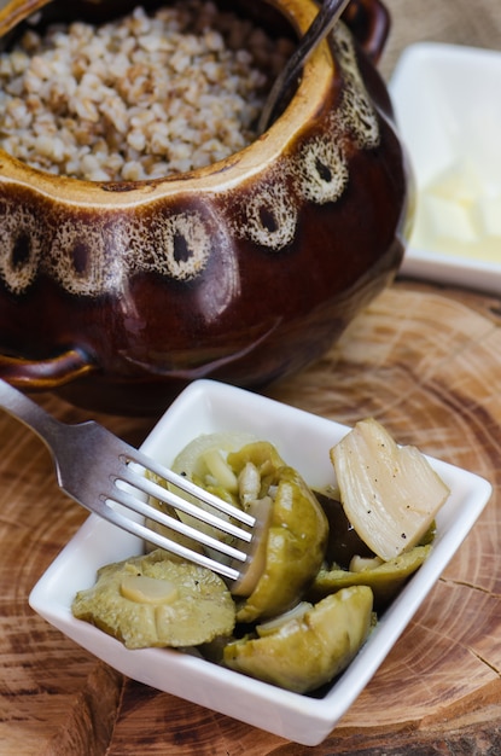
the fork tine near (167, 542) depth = 42.2 cm
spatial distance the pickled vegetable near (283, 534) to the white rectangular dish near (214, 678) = 4.2 cm
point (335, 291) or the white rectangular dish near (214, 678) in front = the white rectangular dish near (214, 678)
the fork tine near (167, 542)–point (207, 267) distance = 8.3 cm
